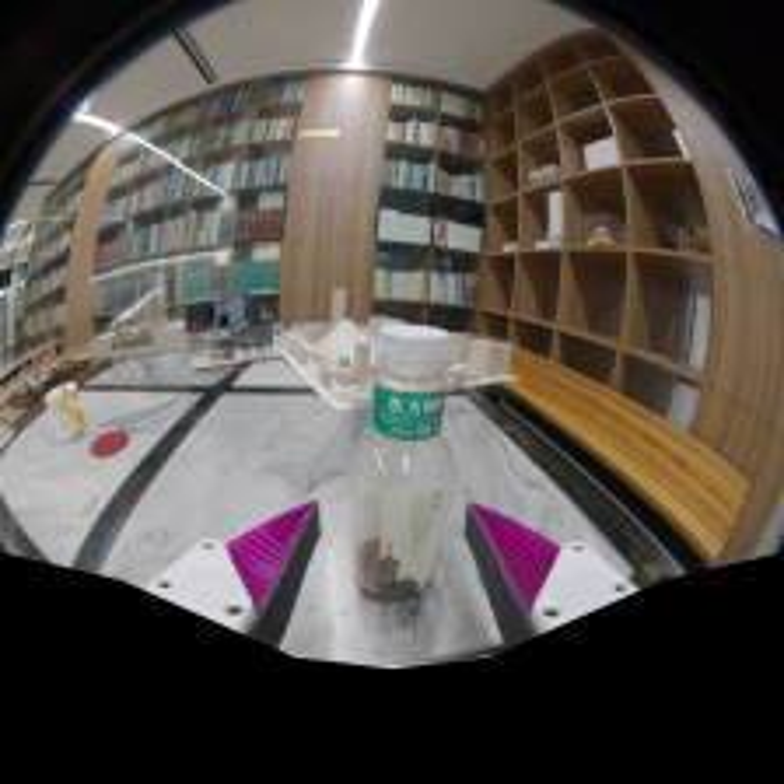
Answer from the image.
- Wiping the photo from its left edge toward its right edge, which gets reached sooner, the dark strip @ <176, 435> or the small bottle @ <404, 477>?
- the dark strip
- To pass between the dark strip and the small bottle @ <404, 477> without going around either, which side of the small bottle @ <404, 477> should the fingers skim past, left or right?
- left
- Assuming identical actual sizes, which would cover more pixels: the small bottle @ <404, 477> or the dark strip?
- the small bottle
